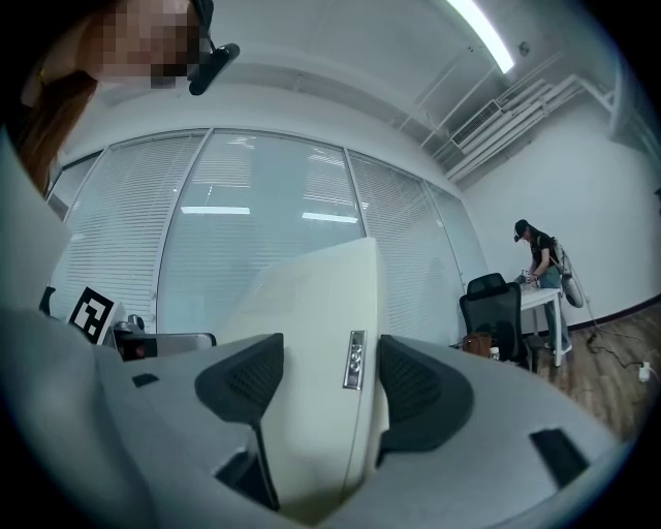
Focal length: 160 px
> Give me the range from the camera to the spot at (x=442, y=181).
70.6 in, roughly.
> Does the spot at (x=452, y=336) lie beyond 20 in of the camera?
Yes.
> What's the depth of the spot at (x=219, y=191) in this frame?
About 26.6 in from the camera.
> Is it the spot at (x=221, y=173) or the spot at (x=406, y=197) that's closer to the camera?
It's the spot at (x=221, y=173).
> Tell me the distance between the camera and the spot at (x=409, y=126).
That's 68.8 in.
> Measure the spot at (x=442, y=181) to the spot at (x=263, y=150), straight line.
~89.2 in
> Can you tell how far the spot at (x=263, y=150) is from the camera?
Roughly 34.3 in from the viewpoint.
> How far is the spot at (x=452, y=336) away from the spot at (x=221, y=173)?
Roughly 76.4 in in a straight line.
